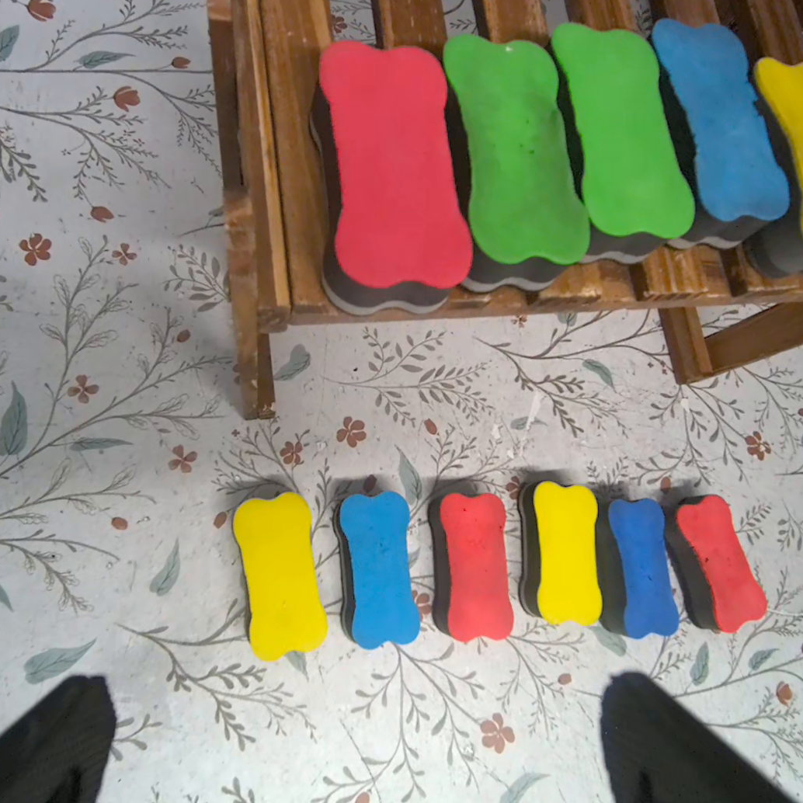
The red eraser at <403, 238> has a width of 3.1cm.
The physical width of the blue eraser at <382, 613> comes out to 3.3cm.
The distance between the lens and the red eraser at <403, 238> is 13.5cm.
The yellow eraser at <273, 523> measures 3.4cm across.
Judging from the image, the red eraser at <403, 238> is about 6.4cm long.
